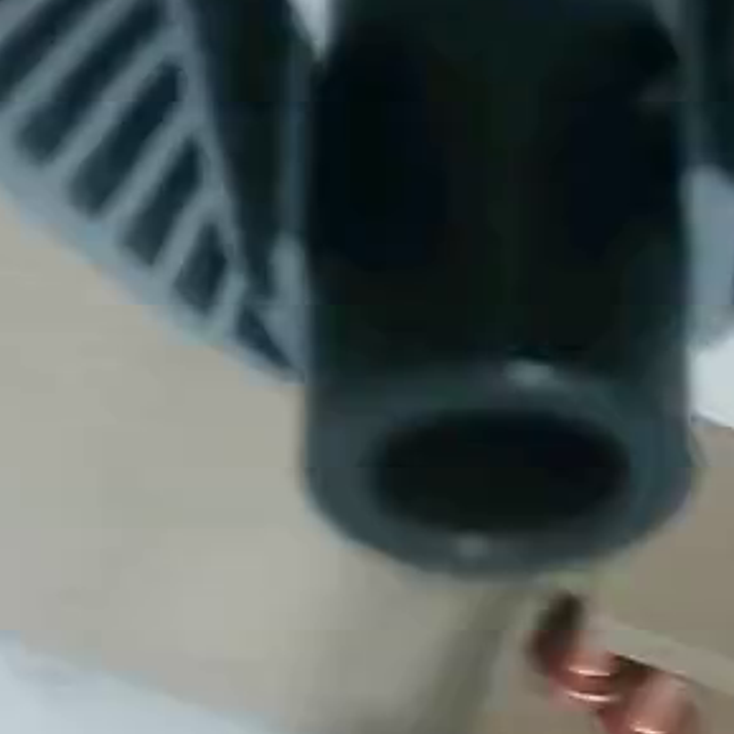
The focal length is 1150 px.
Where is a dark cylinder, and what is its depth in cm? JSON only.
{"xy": [496, 143], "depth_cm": 10.2}
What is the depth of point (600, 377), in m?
0.101
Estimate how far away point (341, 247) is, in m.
0.107
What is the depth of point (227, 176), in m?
0.101
